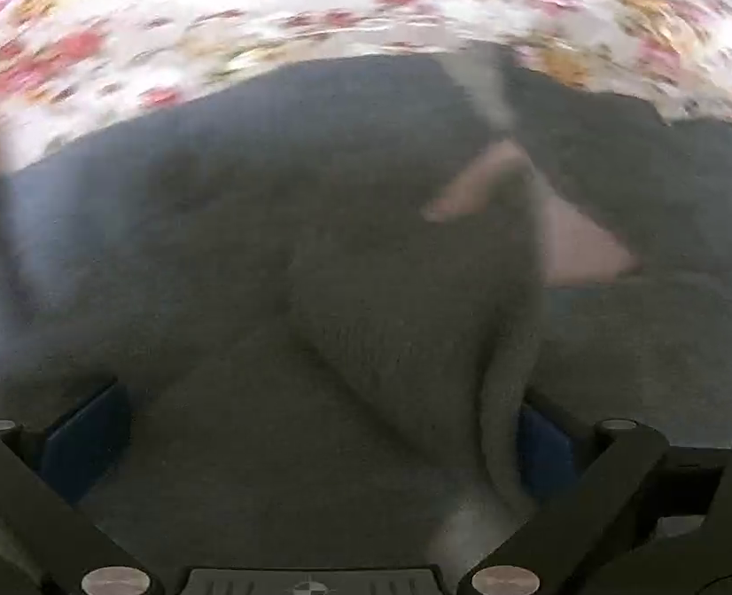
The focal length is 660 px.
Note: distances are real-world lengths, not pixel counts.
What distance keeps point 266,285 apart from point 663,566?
4.77 inches

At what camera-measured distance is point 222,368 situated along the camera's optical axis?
148mm

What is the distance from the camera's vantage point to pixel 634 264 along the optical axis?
0.185 meters

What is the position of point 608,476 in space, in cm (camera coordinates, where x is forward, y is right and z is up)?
(8.5, 3.4, -2.5)

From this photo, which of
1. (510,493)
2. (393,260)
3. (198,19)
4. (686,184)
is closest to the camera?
(510,493)

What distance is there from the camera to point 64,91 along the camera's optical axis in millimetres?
216

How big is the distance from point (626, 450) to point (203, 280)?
4.31 inches

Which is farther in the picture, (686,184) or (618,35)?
(618,35)

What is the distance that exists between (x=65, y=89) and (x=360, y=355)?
0.513 feet

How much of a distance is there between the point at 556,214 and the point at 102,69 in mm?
172

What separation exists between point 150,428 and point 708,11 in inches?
13.31

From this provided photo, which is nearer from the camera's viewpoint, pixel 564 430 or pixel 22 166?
pixel 564 430

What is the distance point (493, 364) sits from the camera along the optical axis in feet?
0.488

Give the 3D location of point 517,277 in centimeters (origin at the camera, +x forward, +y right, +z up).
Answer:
(16.9, 3.9, 0.5)

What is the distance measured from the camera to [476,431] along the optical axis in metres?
0.142

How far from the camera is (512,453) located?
0.437 ft

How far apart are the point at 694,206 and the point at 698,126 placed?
55 millimetres

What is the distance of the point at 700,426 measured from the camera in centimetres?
15.3

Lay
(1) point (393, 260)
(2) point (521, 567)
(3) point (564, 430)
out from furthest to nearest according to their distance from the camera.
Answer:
(1) point (393, 260), (3) point (564, 430), (2) point (521, 567)

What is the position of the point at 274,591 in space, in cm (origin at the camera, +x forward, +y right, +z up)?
(6.3, -0.9, -3.0)

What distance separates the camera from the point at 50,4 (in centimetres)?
25.4

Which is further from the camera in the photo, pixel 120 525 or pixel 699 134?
pixel 699 134

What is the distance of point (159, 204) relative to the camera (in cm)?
17.6
